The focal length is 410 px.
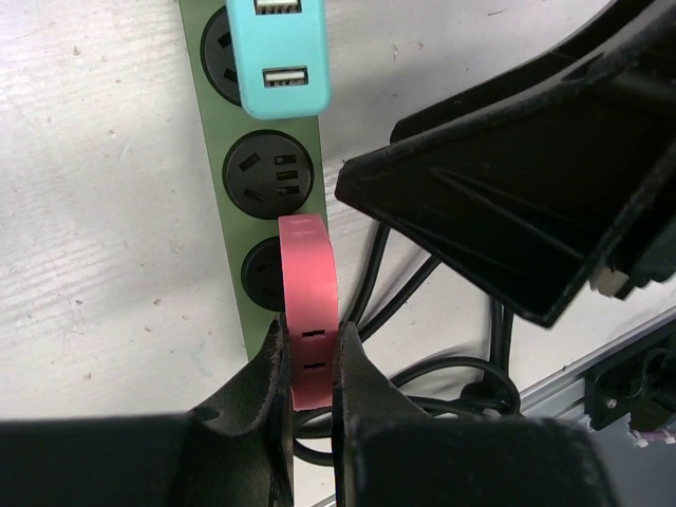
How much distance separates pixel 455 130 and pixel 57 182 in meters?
0.161

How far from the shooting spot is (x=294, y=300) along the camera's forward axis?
0.407 feet

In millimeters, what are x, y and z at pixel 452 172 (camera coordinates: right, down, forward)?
(32, -25, 121)

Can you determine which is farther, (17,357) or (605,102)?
(17,357)

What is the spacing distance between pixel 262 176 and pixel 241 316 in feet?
0.217

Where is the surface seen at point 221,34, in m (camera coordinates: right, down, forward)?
(-0.044, -0.079, 0.145)

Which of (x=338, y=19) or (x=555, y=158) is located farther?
(x=338, y=19)

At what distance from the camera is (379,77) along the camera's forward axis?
0.206m

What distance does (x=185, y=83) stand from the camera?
0.576ft

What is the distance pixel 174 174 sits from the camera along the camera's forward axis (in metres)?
0.186

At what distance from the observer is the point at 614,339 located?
359 mm

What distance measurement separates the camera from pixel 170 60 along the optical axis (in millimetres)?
171

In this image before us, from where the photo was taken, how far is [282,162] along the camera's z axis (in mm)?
163

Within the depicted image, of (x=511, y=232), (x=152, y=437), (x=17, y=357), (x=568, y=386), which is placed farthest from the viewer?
(x=568, y=386)

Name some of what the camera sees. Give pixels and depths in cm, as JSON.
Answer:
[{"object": "pink-red plug", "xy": [306, 269], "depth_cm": 12.4}]

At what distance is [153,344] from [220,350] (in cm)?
3.3

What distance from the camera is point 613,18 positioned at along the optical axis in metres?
0.143

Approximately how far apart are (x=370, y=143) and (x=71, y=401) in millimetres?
199
